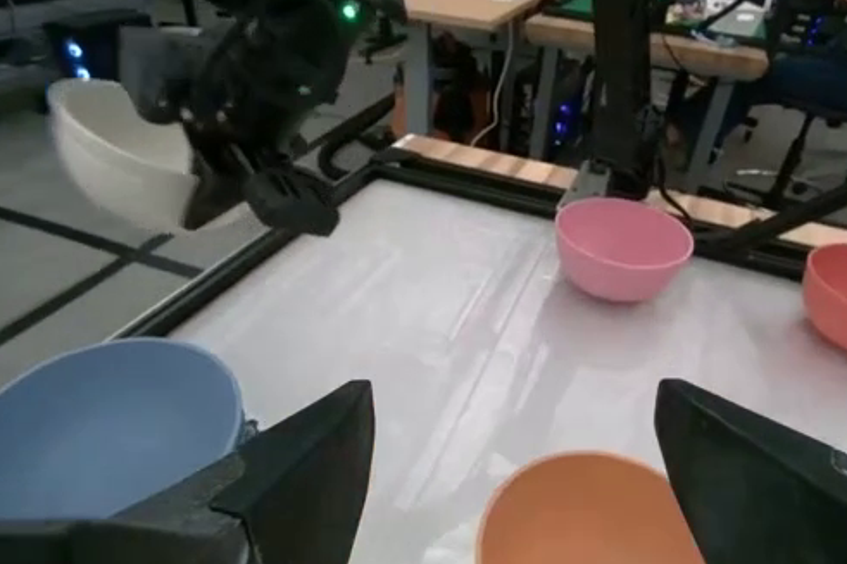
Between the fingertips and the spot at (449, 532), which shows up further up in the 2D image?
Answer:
The fingertips.
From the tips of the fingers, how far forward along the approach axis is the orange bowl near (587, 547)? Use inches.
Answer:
8.3 inches.
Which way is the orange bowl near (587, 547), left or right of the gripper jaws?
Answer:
Right.
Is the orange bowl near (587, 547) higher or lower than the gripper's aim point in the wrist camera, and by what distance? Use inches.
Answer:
Down: 9.0 inches.
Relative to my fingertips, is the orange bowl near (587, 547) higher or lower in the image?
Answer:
Lower.
